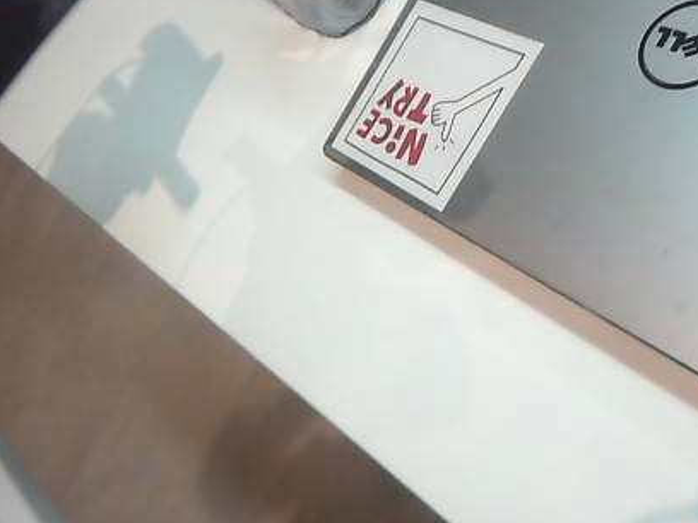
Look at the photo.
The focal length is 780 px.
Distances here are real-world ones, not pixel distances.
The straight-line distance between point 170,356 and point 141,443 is 0.18 metres.
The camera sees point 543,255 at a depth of 0.32 metres.
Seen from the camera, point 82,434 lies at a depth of 1.77 metres.
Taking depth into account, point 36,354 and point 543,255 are 1.89 metres apart.
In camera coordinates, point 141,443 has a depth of 1.64 metres.
